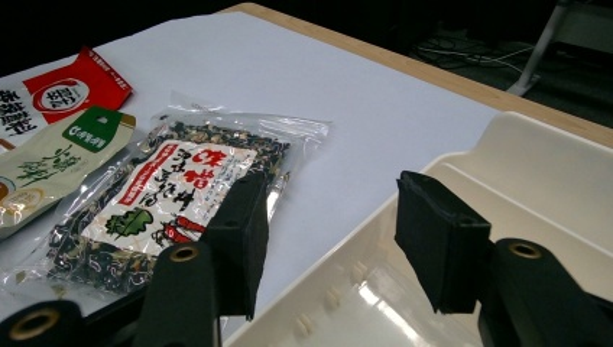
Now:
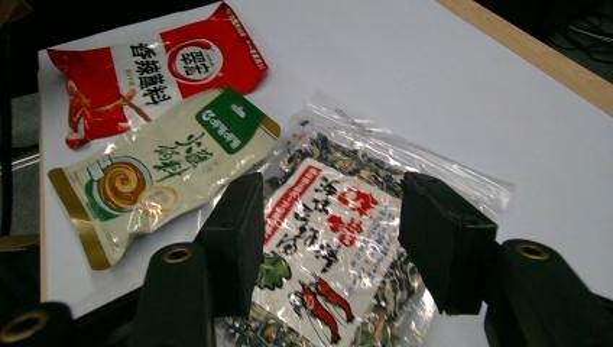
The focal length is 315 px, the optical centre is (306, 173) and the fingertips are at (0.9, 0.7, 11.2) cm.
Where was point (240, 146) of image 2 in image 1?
[105, 144]
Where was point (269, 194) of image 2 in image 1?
[132, 169]
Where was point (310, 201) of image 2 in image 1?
[168, 167]
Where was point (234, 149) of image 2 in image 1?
[100, 148]
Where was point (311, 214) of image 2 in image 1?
[170, 175]
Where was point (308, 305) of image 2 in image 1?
[169, 236]
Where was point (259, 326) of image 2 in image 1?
[125, 263]
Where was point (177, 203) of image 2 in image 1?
[43, 198]
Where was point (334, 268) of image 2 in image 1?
[190, 205]
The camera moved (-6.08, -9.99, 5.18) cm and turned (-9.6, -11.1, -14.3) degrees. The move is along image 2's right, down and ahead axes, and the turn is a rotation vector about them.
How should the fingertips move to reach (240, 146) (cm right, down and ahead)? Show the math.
Same point in image 1: (105, 144)
Lens distortion: small
Without the rotation = (105, 144) rotated by (9.6, 11.1, 14.3) degrees = (194, 56)
Parallax in y = 56 - 146 = -90 px
Pixels from centre = 56 - 173 = -117 px
Depth = (focal length * move down - pixels from centre * move ahead) / parallax = (315 * (-9.99) - (-117) * 5.18) / (-90) = (-3146.85 - (-606.06)) / (-90) = -2540.79 / (-90) = 28.2 cm
Right of the camera = (x - centre x) * depth / focal length = (240 - 306) * 28.2 / 315 = -5.9 cm
Down from the camera = (y - centre y) * depth / focal length = (146 - 173) * 28.2 / 315 = -2.4 cm
From the fingertips = (right, down, depth) - fingertips = (-5.9, -2.4, 28.2) - (0.9, 0.7, 11.2) = (-6.8, -3.1, 17.0) cm
If I closed now, would that point be between the fingertips? no
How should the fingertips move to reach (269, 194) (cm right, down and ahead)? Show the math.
Same point in image 1: (132, 169)
Lens distortion: small
Without the rotation = (132, 169) rotated by (9.6, 11.1, 14.3) degrees = (213, 85)
Parallax in y = 85 - 194 = -109 px
Pixels from centre = 85 - 173 = -88 px
Depth = (focal length * move down - pixels from centre * move ahead) / parallax = (315 * (-9.99) - (-88) * 5.18) / (-109) = (-3146.85 - (-455.84)) / (-109) = -2691.01 / (-109) = 24.7 cm
Right of the camera = (x - centre x) * depth / focal length = (269 - 306) * 24.7 / 315 = -2.9 cm
Down from the camera = (y - centre y) * depth / focal length = (194 - 173) * 24.7 / 315 = 1.6 cm
From the fingertips = (right, down, depth) - fingertips = (-2.9, 1.6, 24.7) - (0.9, 0.7, 11.2) = (-3.8, 0.9, 13.5) cm
If I closed now, would that point be between the fingertips? no
